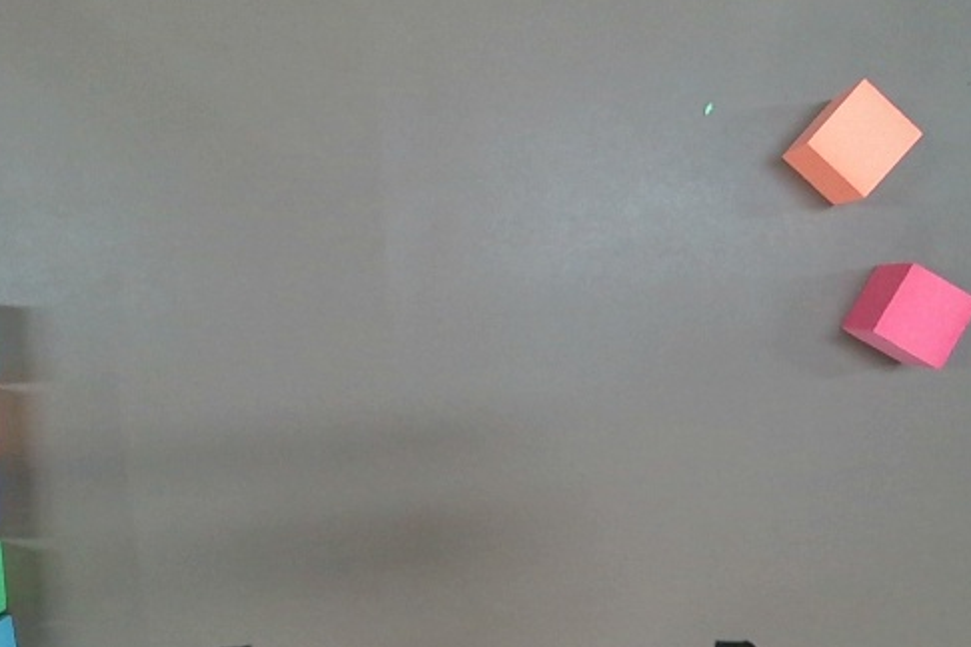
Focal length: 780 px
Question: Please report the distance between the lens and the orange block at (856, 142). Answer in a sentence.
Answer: The distance from the camera to the orange block at (856, 142) is 56.2 centimeters.

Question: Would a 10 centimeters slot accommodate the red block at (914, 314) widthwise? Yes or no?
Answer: Yes

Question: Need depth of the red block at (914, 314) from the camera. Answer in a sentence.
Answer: From the viewpoint of this photo, the red block at (914, 314) is 58.2 centimeters away.

